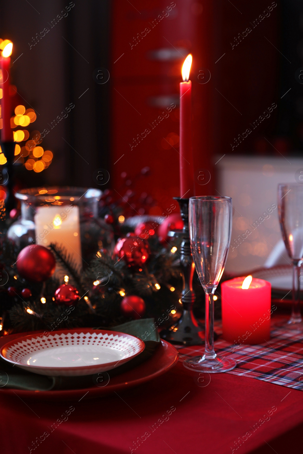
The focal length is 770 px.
Is the gap between the camera and the wine glass at [210, 267] smaller than 600 millimeters? no
Please tell me the depth of the white pillar candle at [59, 228] as seen from the camera. 1239 millimeters
I want to know how far the black candlestick holder at [188, 296] is from the camera. 1104 millimeters
For the log: distance between the black candlestick holder at [188, 296] and the red pillar candle at [186, 134]? 231 millimeters
Check which of the red christmas ball ornament at [36, 263] and pixel [273, 390] is farther from the camera. the red christmas ball ornament at [36, 263]
Along the viewing direction, how far away is the glass stem at [209, 325]? 995 millimeters
Estimate the distance between the camera and the red pillar candle at [186, 134]. 1086 millimeters
Pixel [185, 136] is how far from the camera? 1086 millimeters
